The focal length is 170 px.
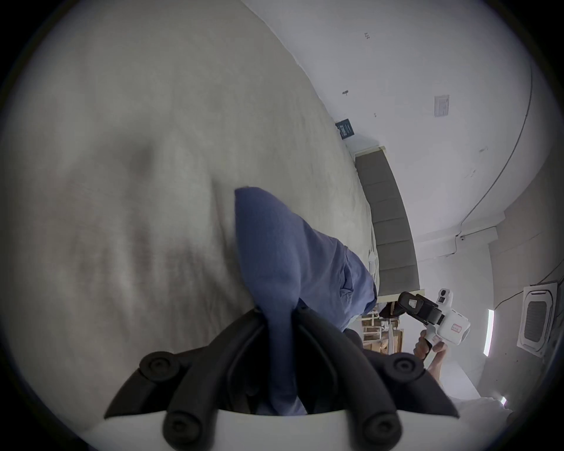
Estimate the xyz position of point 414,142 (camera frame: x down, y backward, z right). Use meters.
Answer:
(-0.780, -1.103, 1.230)

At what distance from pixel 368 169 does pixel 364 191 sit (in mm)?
211

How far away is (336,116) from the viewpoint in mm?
1031

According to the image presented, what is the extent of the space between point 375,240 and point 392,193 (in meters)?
0.39

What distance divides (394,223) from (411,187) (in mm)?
1350

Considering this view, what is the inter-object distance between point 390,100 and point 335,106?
42.9cm

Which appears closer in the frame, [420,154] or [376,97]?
[376,97]

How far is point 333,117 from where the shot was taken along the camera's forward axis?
1042 millimetres

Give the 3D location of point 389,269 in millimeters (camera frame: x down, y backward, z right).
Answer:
(271, -894, 680)

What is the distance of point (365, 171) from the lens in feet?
3.94

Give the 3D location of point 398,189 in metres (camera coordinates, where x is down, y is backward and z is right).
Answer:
(-0.272, -1.027, 0.856)

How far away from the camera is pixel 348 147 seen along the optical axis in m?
1.32

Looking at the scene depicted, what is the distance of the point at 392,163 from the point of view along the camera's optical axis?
1.44 meters

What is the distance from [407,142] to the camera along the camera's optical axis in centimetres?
113.0

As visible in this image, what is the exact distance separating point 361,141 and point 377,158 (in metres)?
0.21

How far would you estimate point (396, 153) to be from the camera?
4.239 feet

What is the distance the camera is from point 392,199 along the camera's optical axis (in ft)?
3.38

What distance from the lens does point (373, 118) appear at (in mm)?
987

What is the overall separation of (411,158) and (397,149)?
0.837ft
